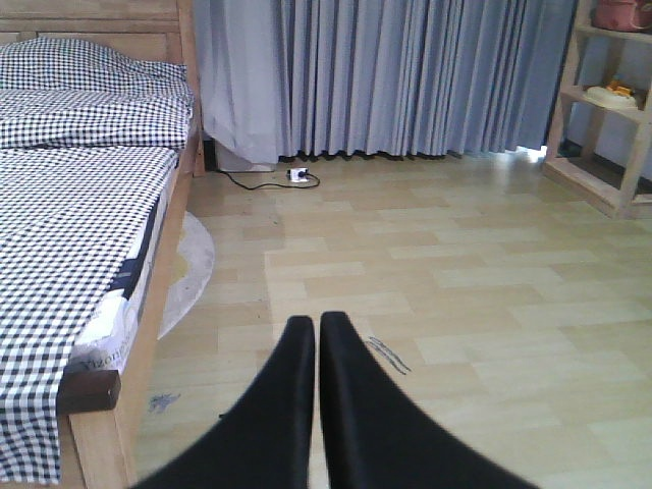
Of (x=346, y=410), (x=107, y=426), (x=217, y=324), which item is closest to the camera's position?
(x=346, y=410)

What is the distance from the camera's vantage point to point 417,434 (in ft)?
0.232

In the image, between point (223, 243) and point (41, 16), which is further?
point (41, 16)

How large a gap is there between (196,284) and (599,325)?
4.523 ft

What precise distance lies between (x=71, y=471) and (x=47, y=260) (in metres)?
0.401

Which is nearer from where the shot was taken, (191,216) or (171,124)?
(171,124)

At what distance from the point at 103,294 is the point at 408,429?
944 mm

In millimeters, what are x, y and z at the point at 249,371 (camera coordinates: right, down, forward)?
(-188, 421, 1435)

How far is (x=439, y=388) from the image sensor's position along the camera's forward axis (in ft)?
4.627

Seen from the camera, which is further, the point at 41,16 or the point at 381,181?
the point at 381,181

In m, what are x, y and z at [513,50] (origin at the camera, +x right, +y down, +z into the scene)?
(1.143, -0.995, 2.933)

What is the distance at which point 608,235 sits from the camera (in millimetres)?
2292

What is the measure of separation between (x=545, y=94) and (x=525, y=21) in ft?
1.501

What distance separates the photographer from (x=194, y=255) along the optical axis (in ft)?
6.516

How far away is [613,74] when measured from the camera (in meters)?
2.747

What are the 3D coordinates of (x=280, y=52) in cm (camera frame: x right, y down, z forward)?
(-18.7, -92.1, 273.2)

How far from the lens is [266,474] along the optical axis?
6.0 cm

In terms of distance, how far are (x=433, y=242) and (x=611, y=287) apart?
67.4 cm

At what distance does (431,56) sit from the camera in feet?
9.507

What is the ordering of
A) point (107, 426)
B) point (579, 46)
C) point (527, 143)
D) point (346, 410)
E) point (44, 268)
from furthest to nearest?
point (527, 143)
point (579, 46)
point (44, 268)
point (107, 426)
point (346, 410)

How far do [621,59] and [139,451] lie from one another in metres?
2.897

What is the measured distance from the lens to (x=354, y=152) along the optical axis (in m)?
3.191

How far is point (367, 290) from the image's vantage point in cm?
182.8
